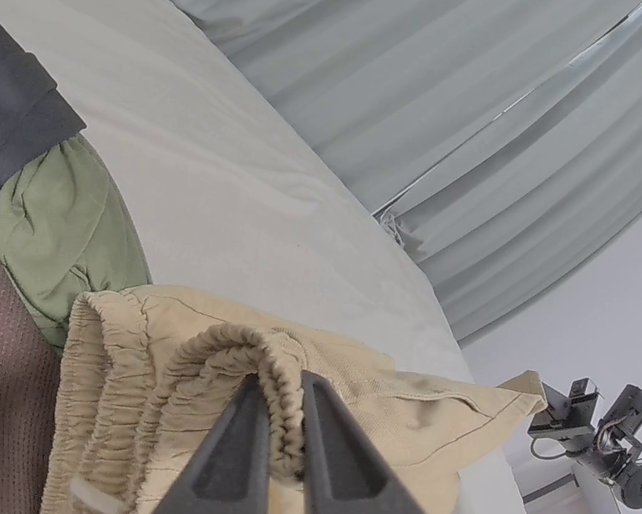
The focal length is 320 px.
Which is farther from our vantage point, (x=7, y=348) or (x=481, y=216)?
(x=481, y=216)

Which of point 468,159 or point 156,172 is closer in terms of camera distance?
point 156,172

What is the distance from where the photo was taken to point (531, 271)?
5.844 feet

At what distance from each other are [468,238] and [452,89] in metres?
0.776

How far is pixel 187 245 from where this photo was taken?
0.270 metres

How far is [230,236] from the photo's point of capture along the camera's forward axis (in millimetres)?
339

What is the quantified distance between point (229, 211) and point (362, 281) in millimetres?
370

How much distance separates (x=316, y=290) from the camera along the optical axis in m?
0.449

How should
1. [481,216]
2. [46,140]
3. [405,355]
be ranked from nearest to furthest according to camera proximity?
1. [46,140]
2. [405,355]
3. [481,216]

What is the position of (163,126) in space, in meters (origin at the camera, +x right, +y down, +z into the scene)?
(-0.180, -0.149, 0.324)

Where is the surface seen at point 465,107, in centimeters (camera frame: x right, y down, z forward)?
(57.0, -55.1, 111.3)

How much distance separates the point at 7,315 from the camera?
9.7 cm

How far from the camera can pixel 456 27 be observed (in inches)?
35.50

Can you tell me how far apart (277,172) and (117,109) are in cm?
36.7

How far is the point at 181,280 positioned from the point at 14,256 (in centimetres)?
13.9

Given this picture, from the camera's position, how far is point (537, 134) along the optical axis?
3.958 feet

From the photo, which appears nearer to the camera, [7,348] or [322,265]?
[7,348]

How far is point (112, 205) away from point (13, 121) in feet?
0.251

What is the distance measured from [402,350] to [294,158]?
0.519 m

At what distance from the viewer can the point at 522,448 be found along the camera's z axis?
1818 millimetres

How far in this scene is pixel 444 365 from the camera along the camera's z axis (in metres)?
0.885

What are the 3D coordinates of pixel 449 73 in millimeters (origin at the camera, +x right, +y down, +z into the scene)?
(481, -638, 1015)

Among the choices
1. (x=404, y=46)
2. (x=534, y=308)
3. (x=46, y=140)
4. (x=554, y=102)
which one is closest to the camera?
(x=46, y=140)
